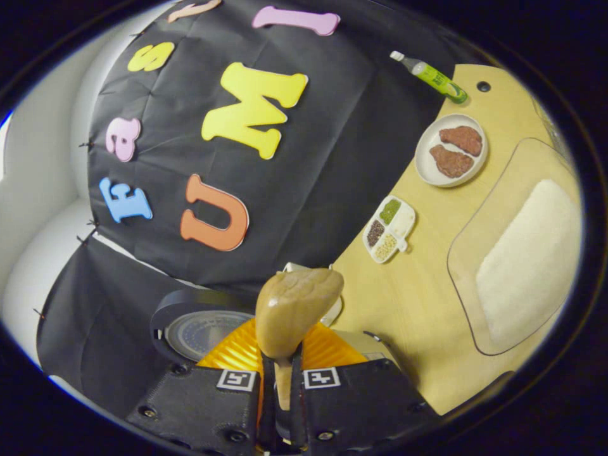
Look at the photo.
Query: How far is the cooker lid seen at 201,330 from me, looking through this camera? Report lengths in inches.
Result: 8.8 inches
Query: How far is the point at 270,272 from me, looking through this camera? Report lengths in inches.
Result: 32.2 inches
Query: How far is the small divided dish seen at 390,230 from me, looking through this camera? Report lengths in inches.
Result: 18.2 inches
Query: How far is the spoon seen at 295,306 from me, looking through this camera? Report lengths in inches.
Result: 3.0 inches
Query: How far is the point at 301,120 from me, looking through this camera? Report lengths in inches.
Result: 20.7 inches
